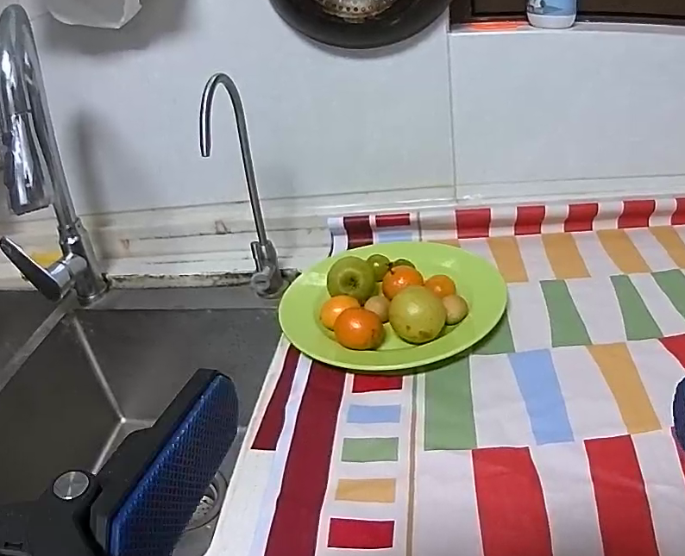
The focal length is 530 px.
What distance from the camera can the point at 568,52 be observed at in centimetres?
52.4

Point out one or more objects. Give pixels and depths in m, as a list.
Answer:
- striped cloth [592,465]: 0.318 m
- yellow-green pear-like fruit [417,315]: 0.447 m
- lime-green plate [475,323]: 0.463 m
- green apple [348,278]: 0.514 m

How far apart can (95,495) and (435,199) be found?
599mm

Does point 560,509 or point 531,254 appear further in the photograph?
point 531,254

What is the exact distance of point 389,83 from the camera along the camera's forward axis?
0.579m

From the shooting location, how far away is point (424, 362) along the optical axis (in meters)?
0.423

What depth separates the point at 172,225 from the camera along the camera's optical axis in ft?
2.326

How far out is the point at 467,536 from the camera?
0.967ft

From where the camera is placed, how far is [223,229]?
2.276 feet

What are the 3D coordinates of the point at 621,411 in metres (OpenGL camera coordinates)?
(0.205, -0.107, -0.352)

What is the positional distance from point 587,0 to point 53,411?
2.587 feet

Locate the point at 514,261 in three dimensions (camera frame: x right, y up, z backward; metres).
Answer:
(0.193, 0.017, -0.575)

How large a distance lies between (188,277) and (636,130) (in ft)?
1.954

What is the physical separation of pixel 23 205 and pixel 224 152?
302 millimetres

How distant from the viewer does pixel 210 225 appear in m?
0.696

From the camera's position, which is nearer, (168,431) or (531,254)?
(168,431)

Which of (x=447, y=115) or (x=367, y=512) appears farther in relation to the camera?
(x=447, y=115)

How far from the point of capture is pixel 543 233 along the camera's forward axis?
61.8 cm
